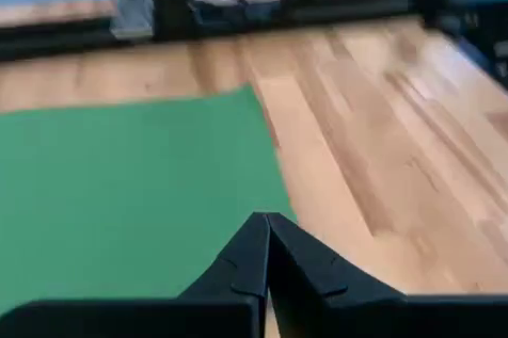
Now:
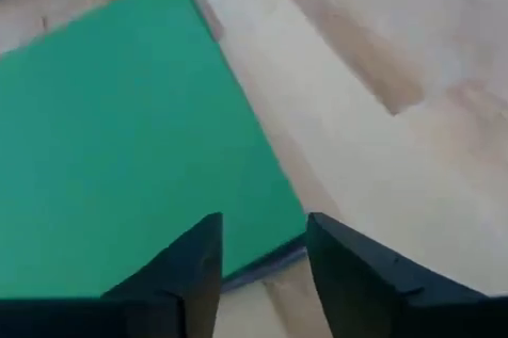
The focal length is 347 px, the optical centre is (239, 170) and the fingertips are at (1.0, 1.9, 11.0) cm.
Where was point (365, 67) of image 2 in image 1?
[361, 200]
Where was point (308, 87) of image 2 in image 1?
[327, 203]
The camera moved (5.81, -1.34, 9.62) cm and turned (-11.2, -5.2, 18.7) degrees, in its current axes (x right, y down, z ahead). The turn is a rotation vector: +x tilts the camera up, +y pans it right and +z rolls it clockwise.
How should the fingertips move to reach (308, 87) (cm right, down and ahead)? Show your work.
Same point in image 1: (327, 203)
Lens distortion: small
Corrected for the turn = (327, 203) rotated by (11.2, 5.2, -18.7) degrees = (357, 100)
Parallax in x = 357 - 308 = 49 px
Pixels from centre = 357 - 239 = 118 px
Depth = (focal length · move right - pixels from centre · move ahead) / parallax = (347 · 5.81 - 118 · 9.62) / 49 = (2016.07 - 1135.16) / 49 = 880.91 / 49 = 18.0 cm
Right of the camera = (x - centre x) · depth / focal length = (308 - 239) · 18.0 / 347 = 3.6 cm
Down from the camera = (y - centre y) · depth / focal length = (87 - 170) · 18.0 / 347 = -4.3 cm
Offset = (right, down, depth) - fingertips = (3.6, -4.3, 18.0) - (1.0, 1.9, 11.0) = (2.6, -6.2, 7.0) cm
Would the fingertips close on that exact spot? no
